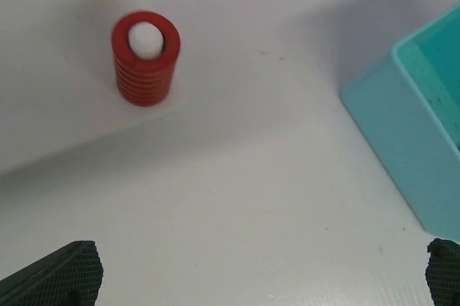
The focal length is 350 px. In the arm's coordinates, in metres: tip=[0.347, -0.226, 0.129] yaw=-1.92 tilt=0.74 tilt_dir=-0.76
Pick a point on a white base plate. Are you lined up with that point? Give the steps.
White base plate: at (27, 118)
Where the gripper would land, going straight down: (192, 240)
Offset right in the picture: about -0.089 m
Offset up in the picture: about 0.063 m
Picture right, in the arm's axes = (cos(yaw), sin(yaw)) = (cos(-1.92), sin(-1.92)) = (-0.342, -0.940)
Picture up, in the arm's axes = (-sin(yaw), cos(yaw)) = (0.940, -0.342)
Move = offset right * picture right + offset up * picture up = -0.089 * (-0.342, -0.940) + 0.063 * (0.940, -0.342) = (0.090, 0.062) m
Goal = tip + move = (0.347, -0.226) + (0.090, 0.062) = (0.437, -0.164) m
Distance to move = sqrt(0.090^2 + 0.062^2) = 0.109 m
Lined up (within 0.02 m)? 0.109 >= 0.02, so no
